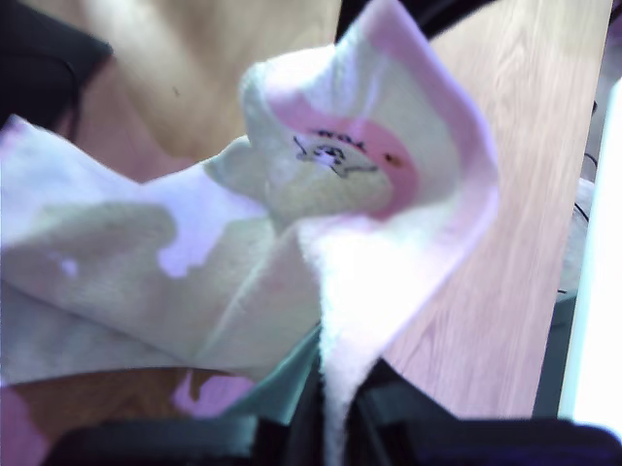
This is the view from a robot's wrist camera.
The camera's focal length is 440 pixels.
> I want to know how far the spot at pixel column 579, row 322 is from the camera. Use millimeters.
386 millimeters from the camera.
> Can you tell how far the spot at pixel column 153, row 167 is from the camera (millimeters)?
The spot at pixel column 153, row 167 sits about 361 millimeters away.
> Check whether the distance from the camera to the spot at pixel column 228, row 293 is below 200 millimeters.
Nope.
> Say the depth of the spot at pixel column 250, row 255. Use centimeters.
The depth is 33.4 centimeters.
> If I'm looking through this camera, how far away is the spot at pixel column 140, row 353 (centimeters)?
It's about 31.6 centimeters away.
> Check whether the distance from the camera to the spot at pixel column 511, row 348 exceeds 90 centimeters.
Nope.
